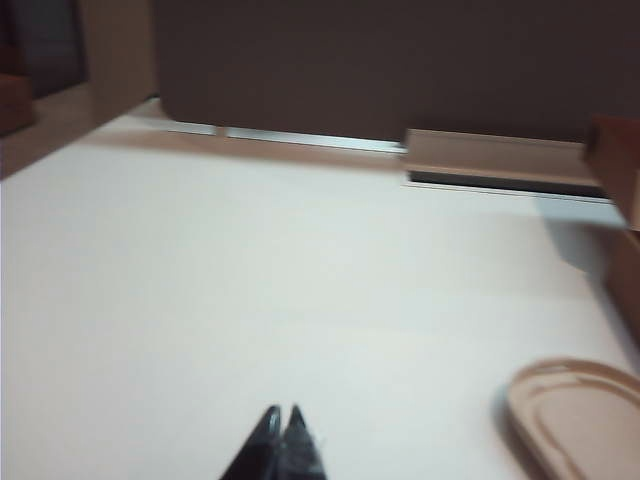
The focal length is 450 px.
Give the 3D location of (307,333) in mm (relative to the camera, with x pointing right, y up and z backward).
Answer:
(-17, -73, -356)

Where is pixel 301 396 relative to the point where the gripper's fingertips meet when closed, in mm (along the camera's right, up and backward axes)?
(-9, -65, -207)

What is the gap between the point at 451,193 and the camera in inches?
25.32

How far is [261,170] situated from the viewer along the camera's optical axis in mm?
666

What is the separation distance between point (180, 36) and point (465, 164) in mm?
498

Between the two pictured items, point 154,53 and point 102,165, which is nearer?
point 102,165

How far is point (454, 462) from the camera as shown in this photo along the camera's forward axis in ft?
0.88

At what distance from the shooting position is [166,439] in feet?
0.87

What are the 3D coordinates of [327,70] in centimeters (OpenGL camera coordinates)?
(-0.2, 27.0, -72.0)

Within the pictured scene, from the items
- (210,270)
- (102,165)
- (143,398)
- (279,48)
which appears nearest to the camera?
(143,398)

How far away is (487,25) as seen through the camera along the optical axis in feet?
2.18

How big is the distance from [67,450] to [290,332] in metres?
0.16

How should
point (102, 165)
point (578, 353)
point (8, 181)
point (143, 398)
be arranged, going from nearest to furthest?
point (143, 398) < point (578, 353) < point (8, 181) < point (102, 165)

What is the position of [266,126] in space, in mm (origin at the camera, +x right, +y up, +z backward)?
(-106, 197, -778)

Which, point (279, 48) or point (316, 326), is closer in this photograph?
point (316, 326)

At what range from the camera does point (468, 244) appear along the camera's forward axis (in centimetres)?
51.2

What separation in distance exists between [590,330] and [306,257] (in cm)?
26.2

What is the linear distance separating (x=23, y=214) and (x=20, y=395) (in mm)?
278

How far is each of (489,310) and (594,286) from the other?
13.3 cm

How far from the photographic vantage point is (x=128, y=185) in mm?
581

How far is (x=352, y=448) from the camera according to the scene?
27.0 cm

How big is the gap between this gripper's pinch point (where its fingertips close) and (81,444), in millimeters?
224

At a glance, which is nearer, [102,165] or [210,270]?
[210,270]

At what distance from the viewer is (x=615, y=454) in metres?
0.27

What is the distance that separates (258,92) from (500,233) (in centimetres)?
44.8

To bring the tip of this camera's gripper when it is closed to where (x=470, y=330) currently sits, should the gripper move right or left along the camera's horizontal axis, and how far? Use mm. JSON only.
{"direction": "right", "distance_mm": 127}

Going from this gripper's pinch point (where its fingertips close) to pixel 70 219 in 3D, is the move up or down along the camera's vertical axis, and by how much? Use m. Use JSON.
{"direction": "up", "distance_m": 0.061}
